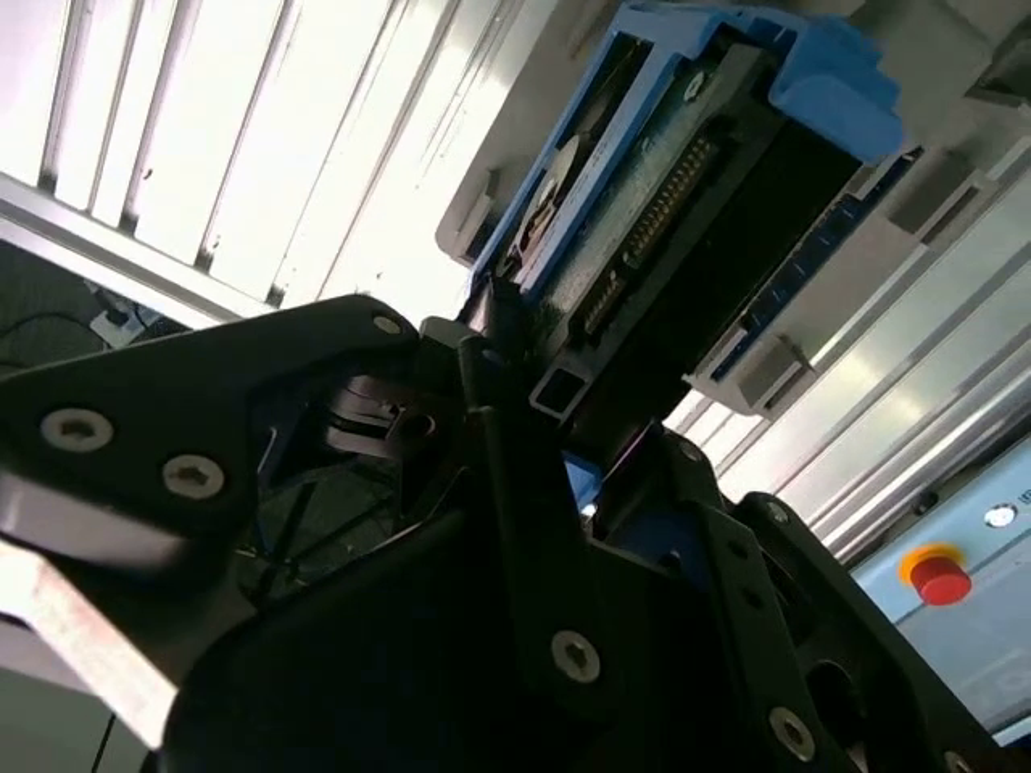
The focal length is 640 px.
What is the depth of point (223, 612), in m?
0.066
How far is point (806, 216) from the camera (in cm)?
9.8
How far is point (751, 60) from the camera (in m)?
0.095
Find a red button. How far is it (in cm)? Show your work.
Pixel: (939, 578)
Opposite edges: (922, 598), (956, 564)
Size in the image = √((956 - 922)² + (598 - 564)²) = 48 px
Real size ≈ 2.8 cm
Depth = focal length × real size / size in the image = 640 × 2.8 / 48 = 37.3 cm
